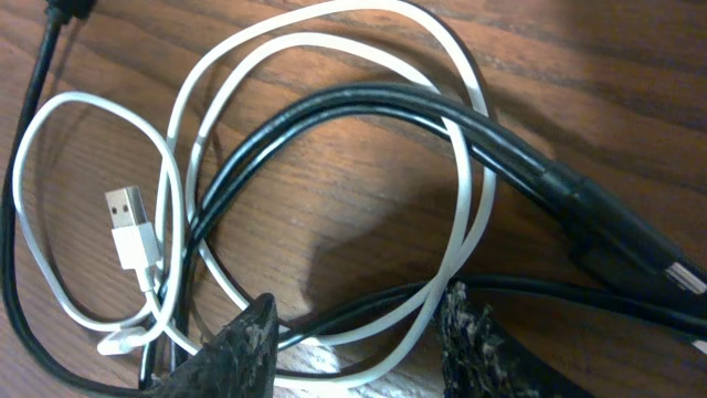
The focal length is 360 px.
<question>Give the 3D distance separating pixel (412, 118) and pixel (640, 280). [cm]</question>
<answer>The real-world distance between pixel (412, 118) and pixel (640, 280) is approximately 6.5 centimetres.</answer>
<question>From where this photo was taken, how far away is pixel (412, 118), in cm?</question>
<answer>The depth at pixel (412, 118) is 9.8 centimetres.</answer>
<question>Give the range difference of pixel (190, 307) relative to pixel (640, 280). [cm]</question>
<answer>The additional distance from the camera to pixel (190, 307), beyond pixel (640, 280), is 4.7 centimetres.</answer>
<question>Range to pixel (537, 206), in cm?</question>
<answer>In camera coordinates, pixel (537, 206) has a depth of 9.1 centimetres.</answer>
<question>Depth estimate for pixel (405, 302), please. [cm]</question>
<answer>The estimated depth of pixel (405, 302) from the camera is 10.0 centimetres.</answer>
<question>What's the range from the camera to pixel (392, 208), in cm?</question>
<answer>Along the camera's viewing axis, pixel (392, 208) is 10.4 centimetres out.</answer>
